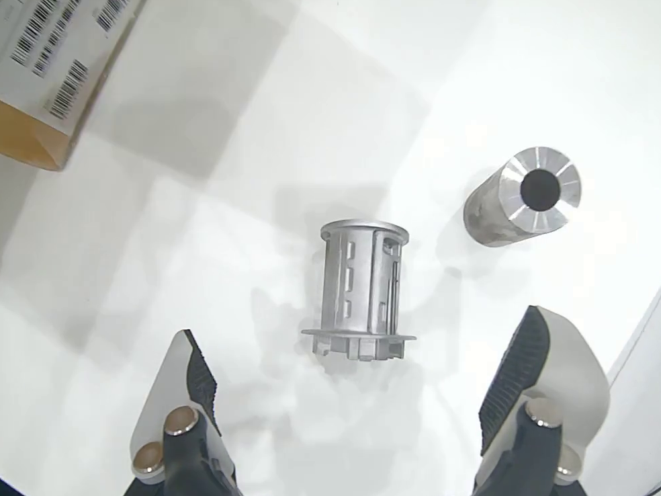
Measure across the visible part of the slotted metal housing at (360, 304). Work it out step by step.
Physical size ≈ 6.5 cm
Endpoints: (355, 359), (369, 221)
Apparent size = √((369 − 355)² + (359 − 221)²) = 139 px
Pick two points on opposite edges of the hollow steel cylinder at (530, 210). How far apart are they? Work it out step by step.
Physical size ≈ 3.5 cm
Endpoints: (497, 171), (549, 232)
Apparent size = √((549 − 497)² + (232 − 171)²) = 80 px
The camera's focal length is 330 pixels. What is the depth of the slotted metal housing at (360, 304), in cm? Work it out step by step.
Depth = focal length × physical size ÷ apparent size = 330 × 6.5 ÷ 139 = 15.4 cm
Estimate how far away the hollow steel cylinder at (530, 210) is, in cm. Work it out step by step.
Depth = focal length × physical size ÷ apparent size = 330 × 3.5 ÷ 80 = 14.4 cm
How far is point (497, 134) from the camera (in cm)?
18.9
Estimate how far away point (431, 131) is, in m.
0.189
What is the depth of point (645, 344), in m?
0.771
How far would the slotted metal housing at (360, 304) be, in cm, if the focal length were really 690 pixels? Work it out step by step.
Depth = focal length × physical size ÷ apparent size = 690 × 6.5 ÷ 139 = 32.3 cm
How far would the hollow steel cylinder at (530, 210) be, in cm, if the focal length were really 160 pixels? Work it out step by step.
Depth = focal length × physical size ÷ apparent size = 160 × 3.5 ÷ 80 = 7.0 cm
